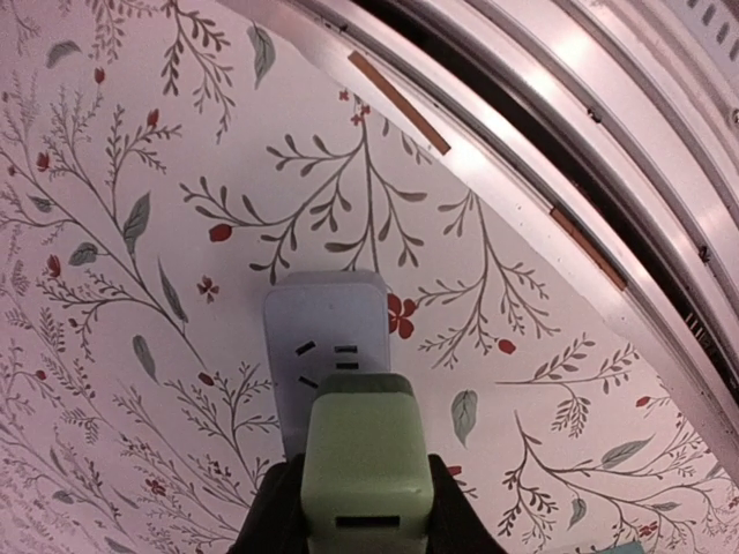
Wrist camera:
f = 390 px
The point at (448, 107) and the point at (225, 517): which is further from the camera?
The point at (225, 517)

I want the one farther from the camera, the point at (82, 449) or the point at (357, 120).
The point at (82, 449)

farther from camera: the point at (323, 337) than the point at (441, 374)?
No

Next, the distance between the point at (82, 449) and the point at (225, 517). Use centimeters. No need to be exact. Write numbers in words.
Eleven centimetres

From where this photo was taken, how far away is the point at (641, 155)? Use centimeters. No need to be exact. Write numbers in words.
Thirteen centimetres

Tell me how far it is between the point at (323, 337) and the point at (641, 155). Use centimeters. No need to be exact. Write numbers in words.
Fifteen centimetres

